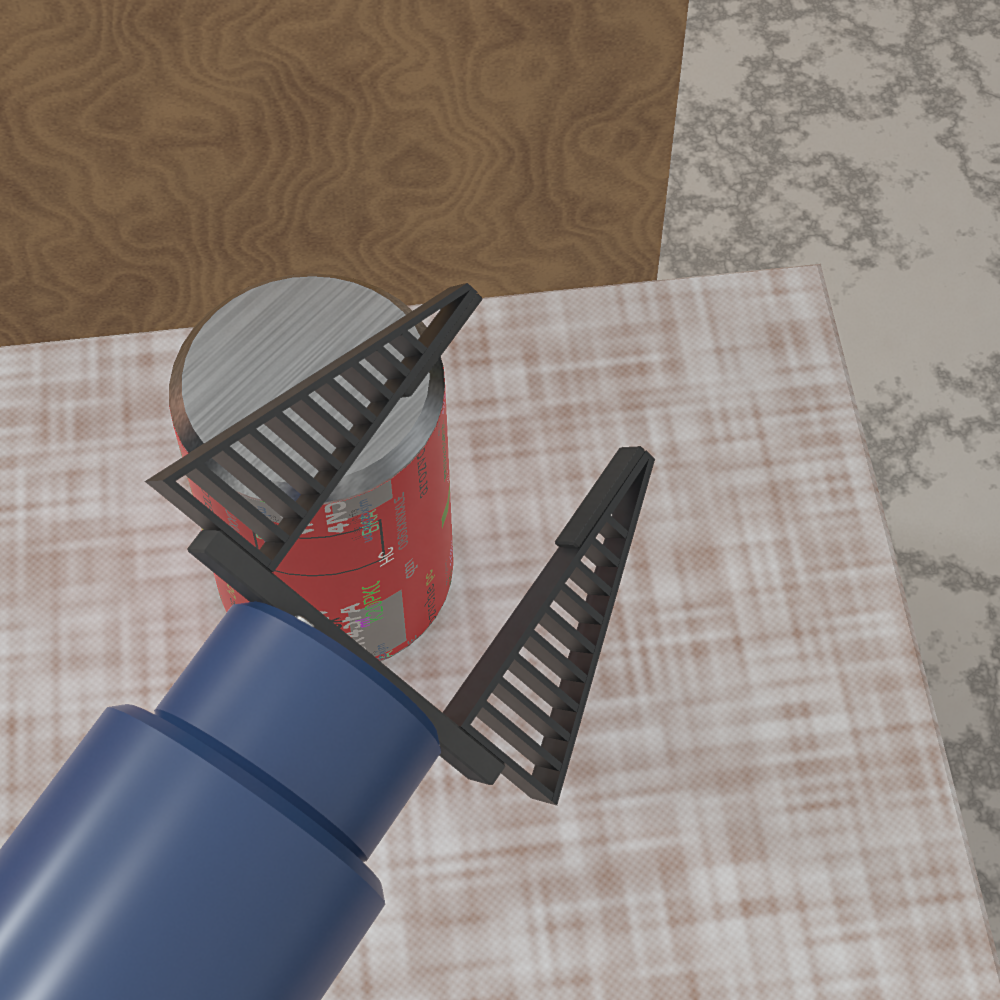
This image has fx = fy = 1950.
- what depth is point (667, 461) at
(A) 25.0 inches (B) 14.2 inches (C) 78.1 inches (D) 44.2 inches
- (A)
- From the camera's viewpoint, is point (226, 936) closer in than point (455, 398)?
(A) Yes (B) No
- (A)
- Order point (465, 226) and point (234, 683) by distance to the camera: which is closest?
(A) point (465, 226) (B) point (234, 683)
- (B)
- Point (465, 226) and point (234, 683): distance?
(A) 26.7 inches (B) 17.1 inches (C) 41.7 inches
- (A)
- Which is closer to where the photo was taken from, point (350, 318) or point (364, 417)?
(A) point (364, 417) (B) point (350, 318)
- (A)
